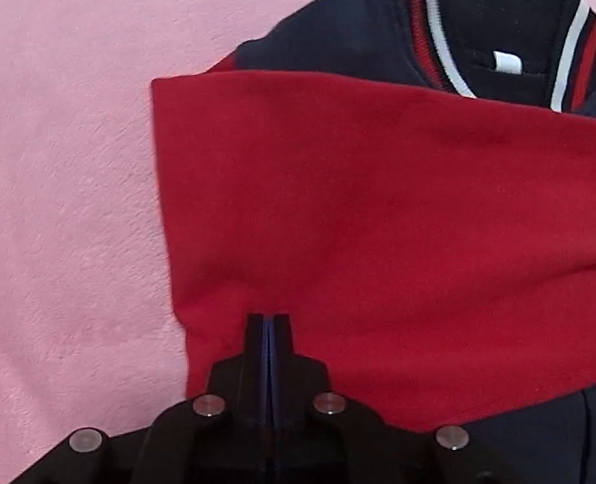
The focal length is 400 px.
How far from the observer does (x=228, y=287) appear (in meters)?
0.134

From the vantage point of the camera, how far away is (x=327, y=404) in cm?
8.2

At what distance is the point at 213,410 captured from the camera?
7.7 cm

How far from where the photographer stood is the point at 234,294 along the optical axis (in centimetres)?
13.4

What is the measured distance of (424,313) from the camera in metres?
0.136

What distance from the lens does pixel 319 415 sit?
78mm

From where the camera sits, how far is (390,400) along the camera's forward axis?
13.1 cm

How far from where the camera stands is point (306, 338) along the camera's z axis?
0.135 metres

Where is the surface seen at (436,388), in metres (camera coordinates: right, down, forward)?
(0.051, 0.053, 0.132)

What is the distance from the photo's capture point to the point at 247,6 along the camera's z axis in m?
0.169
